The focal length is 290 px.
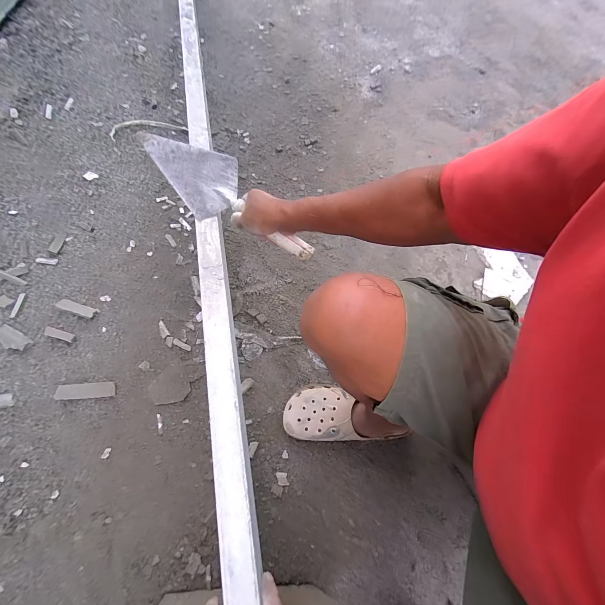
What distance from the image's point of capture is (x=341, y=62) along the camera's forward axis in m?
1.138

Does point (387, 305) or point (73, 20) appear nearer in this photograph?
point (387, 305)

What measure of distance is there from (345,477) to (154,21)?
180.9 cm

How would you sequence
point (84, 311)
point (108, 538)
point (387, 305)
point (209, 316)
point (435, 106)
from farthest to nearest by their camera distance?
point (435, 106)
point (84, 311)
point (108, 538)
point (209, 316)
point (387, 305)

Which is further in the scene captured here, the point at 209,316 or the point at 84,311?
the point at 84,311

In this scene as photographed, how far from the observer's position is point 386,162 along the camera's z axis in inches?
37.19

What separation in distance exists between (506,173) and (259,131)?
96.2cm

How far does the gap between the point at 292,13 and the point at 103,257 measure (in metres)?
1.310

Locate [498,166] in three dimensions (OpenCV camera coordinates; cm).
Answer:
(16.1, -11.1, 23.8)

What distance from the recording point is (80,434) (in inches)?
23.51

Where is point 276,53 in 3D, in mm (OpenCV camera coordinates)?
(-101, -988, 1150)

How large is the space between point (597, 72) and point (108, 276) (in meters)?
2.037

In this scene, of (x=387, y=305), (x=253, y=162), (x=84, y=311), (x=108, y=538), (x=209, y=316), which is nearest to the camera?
(x=387, y=305)

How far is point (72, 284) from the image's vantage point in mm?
715

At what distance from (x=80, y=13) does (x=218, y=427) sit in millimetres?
1713

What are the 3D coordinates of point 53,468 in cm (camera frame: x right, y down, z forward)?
(-49.4, 33.0, 57.6)

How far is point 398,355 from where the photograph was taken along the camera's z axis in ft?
1.027

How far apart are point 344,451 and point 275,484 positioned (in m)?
0.163

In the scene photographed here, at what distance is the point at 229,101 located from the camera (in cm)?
105.3

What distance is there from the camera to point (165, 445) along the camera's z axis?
60.7 cm

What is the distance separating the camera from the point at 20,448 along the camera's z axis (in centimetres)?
57.6

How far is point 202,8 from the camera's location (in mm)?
1238

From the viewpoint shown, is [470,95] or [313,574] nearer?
[313,574]
